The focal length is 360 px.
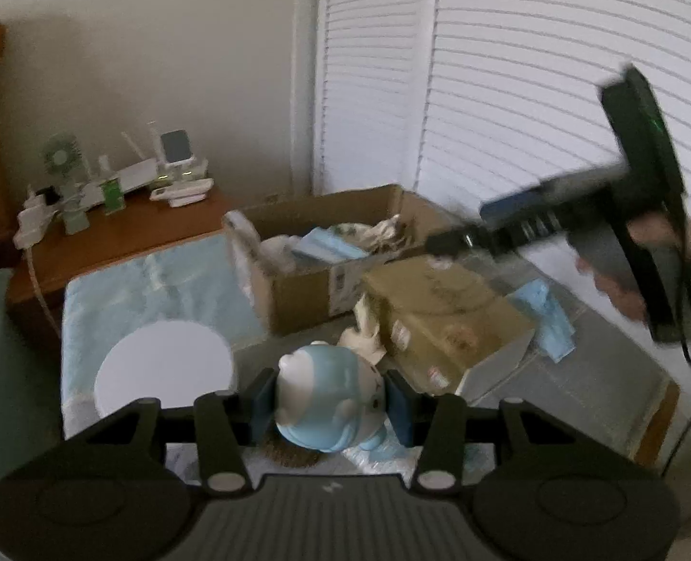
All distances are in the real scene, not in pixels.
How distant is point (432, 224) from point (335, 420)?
32.3 centimetres

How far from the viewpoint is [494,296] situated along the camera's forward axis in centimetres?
29.1

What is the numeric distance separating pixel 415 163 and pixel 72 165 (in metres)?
0.664

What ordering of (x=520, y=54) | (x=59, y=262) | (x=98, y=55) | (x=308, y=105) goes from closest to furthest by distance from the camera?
(x=520, y=54) → (x=59, y=262) → (x=98, y=55) → (x=308, y=105)

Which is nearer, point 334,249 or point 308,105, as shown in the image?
point 334,249

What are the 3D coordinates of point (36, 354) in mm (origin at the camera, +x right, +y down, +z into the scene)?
(-590, 136, 482)

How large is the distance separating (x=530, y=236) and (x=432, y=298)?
120 millimetres

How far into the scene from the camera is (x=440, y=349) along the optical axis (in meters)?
0.241

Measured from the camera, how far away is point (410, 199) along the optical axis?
431 millimetres

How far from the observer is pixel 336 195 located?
0.418 meters

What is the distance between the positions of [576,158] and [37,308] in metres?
0.843

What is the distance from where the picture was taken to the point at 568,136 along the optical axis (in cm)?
35.6

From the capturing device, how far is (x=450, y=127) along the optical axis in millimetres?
523

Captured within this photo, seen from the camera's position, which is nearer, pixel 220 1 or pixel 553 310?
pixel 553 310

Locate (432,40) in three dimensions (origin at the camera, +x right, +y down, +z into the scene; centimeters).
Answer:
(14.6, -39.4, 47.7)

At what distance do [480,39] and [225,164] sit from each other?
28.87 inches

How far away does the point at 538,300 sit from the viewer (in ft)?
1.035

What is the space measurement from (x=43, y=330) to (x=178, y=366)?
1.683ft

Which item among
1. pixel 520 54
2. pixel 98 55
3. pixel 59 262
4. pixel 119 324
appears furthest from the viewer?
pixel 98 55

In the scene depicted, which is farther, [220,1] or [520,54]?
[220,1]

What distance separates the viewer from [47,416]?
0.450 metres

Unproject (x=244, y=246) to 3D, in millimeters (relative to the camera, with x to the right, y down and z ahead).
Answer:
(-89, -31, 308)

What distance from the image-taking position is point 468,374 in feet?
0.741
